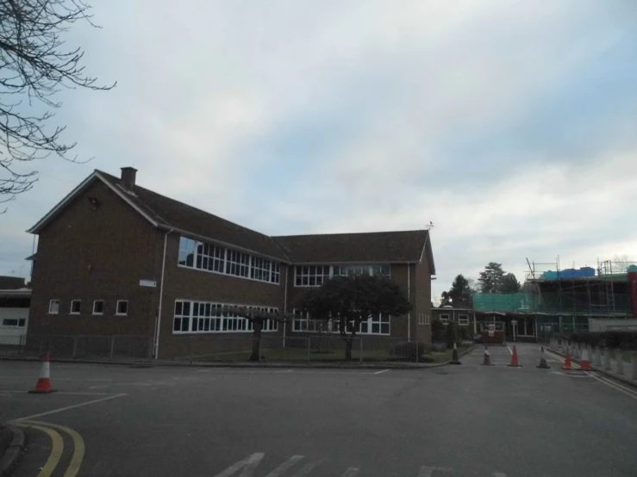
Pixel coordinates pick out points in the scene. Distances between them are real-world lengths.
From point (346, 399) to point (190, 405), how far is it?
3489mm

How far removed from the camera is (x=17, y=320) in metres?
34.7

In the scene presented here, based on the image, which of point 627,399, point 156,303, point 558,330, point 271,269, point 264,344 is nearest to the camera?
point 627,399

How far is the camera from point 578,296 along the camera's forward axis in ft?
184

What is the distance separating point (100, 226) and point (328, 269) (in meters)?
17.4

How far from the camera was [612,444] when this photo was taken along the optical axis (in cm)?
807

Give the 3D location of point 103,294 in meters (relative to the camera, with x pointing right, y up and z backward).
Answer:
(-10.91, -2.83, -27.94)

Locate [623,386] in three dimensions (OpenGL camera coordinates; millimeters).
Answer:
(9232, -4473, -16625)

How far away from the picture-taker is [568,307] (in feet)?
184

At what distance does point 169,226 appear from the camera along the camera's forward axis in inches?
1065

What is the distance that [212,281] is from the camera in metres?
31.0

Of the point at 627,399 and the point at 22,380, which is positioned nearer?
the point at 627,399

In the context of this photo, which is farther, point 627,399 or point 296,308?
point 296,308

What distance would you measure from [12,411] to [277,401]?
5184 millimetres

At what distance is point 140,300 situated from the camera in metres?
26.7

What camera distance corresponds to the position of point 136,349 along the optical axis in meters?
25.9

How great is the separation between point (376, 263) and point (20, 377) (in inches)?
1025

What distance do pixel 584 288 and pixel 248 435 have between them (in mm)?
56535

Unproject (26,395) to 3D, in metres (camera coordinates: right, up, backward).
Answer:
(-6.81, -3.67, -12.80)

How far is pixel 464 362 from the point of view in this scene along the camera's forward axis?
2803cm

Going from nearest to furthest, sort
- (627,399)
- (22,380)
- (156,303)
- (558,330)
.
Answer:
(627,399) < (22,380) < (156,303) < (558,330)

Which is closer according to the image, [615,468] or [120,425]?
[615,468]

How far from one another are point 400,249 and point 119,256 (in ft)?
65.7
